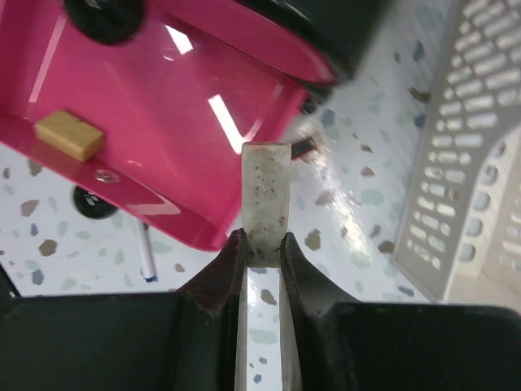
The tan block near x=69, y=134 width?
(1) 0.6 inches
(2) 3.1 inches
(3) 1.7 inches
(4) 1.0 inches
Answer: (4) 1.0 inches
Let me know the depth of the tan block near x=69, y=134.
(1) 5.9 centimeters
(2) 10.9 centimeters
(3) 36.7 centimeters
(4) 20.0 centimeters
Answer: (4) 20.0 centimeters
